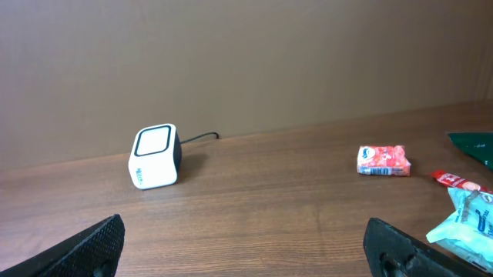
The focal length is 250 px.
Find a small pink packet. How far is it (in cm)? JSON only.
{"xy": [382, 161], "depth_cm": 39.1}
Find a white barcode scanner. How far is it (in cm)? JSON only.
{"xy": [155, 160], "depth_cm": 47.0}
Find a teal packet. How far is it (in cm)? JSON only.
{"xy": [473, 142], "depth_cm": 40.9}
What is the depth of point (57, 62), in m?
0.584
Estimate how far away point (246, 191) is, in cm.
42.7
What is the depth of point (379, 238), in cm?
8.4
